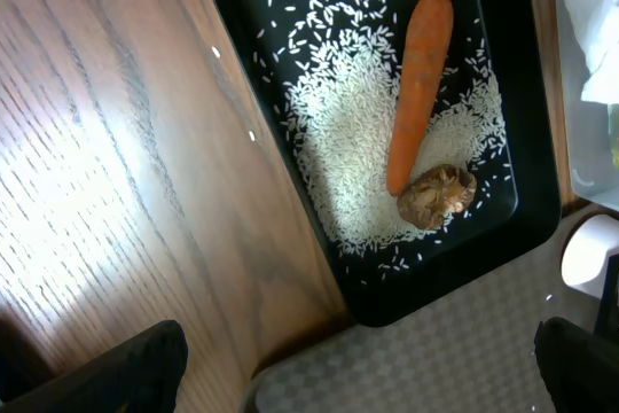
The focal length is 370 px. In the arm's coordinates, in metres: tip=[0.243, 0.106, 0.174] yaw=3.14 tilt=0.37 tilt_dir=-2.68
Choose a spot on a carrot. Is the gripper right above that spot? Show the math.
Carrot: at (417, 91)
Where the gripper would land: (276, 183)
Error right in the image ≈ 0.092 m
Error up in the image ≈ 0.062 m
Image right, in the arm's axes = (cos(yaw), sin(yaw)) = (cos(3.14), sin(3.14)) = (-1.000, 0.002)
Image up, in the arm's axes = (-sin(yaw), cos(yaw)) = (-0.002, -1.000)
Move = error right × image right + error up × image up = 0.092 × (-1.000, 0.002) + 0.062 × (-0.002, -1.000) = (-0.092, -0.062) m
Goal = tip + move = (0.243, 0.106) + (-0.092, -0.062) = (0.151, 0.044) m
Length of the move = √((-0.092)² + (-0.062)²) = 0.111 m
Lined up (within 0.02 m)? 0.111 ≥ 0.02, so no
